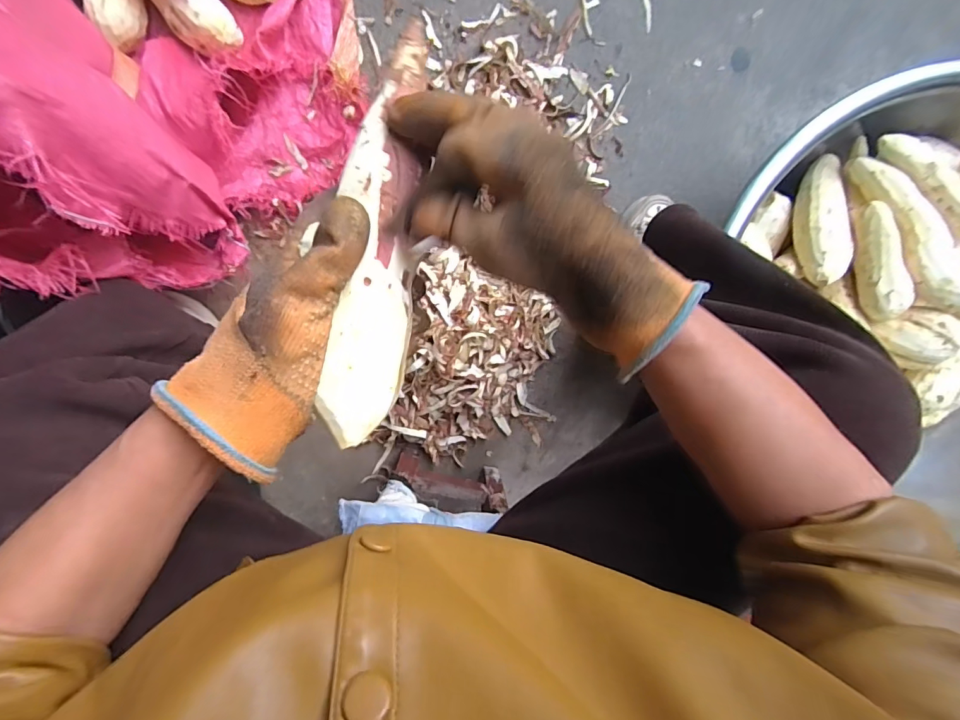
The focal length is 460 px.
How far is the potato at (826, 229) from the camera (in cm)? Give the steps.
Edge pixels: (812, 164), (830, 285)
Real size ≈ 17.2 cm
Size in pixels = √((830 − 812)² + (285 − 164)²) = 122 px
Depth = focal length × real size ÷ size in pixels = 460 × 17.2 ÷ 122 = 64.9 cm
